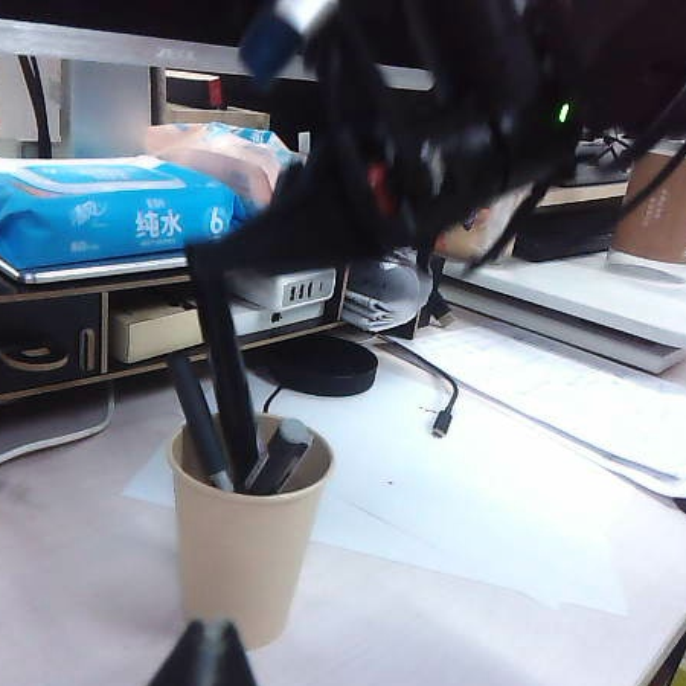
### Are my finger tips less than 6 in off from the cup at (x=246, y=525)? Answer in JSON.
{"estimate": false}

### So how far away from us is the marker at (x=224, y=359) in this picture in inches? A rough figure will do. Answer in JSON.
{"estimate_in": 12}

